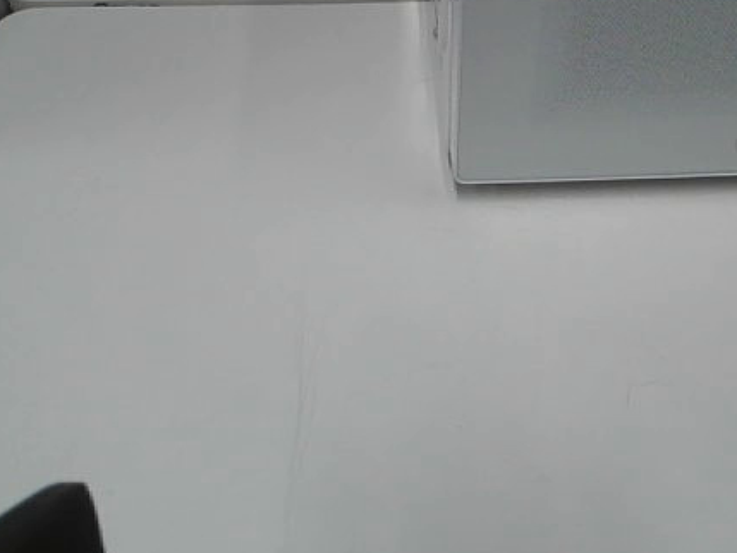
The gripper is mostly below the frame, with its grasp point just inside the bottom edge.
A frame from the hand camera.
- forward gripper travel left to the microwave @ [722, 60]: 397 mm
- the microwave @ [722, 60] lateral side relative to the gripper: right
